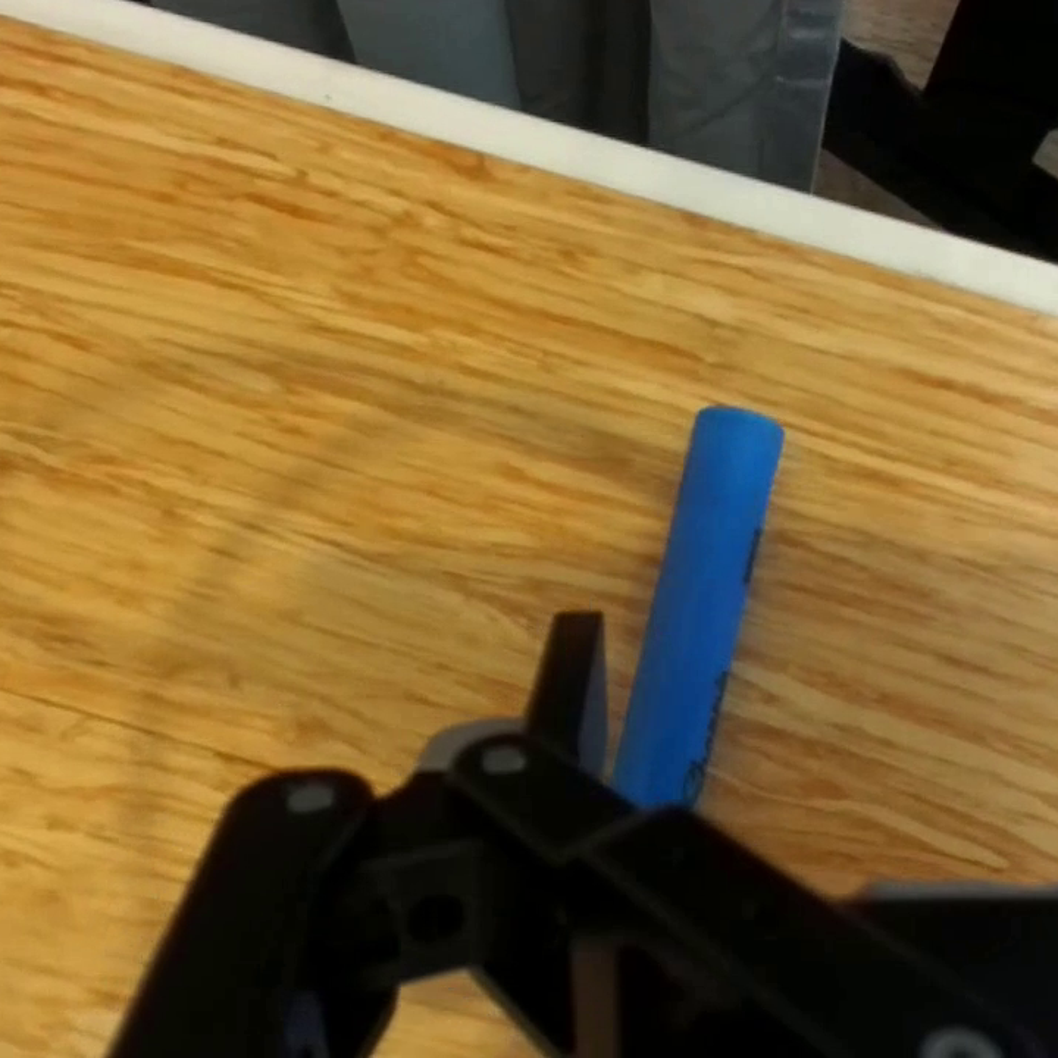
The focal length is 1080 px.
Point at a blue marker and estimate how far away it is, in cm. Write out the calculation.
Location: (686, 656)
Opposite edges: (652, 599), (739, 619)
Size in the image = √((739 - 652)² + (619 - 599)²) = 89 px
True size ≈ 1.6 cm
Depth = focal length · true size / size in the image = 1080 · 1.6 / 89 = 19.4 cm
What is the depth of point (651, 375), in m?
0.23
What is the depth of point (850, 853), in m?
0.21
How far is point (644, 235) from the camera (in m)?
0.23
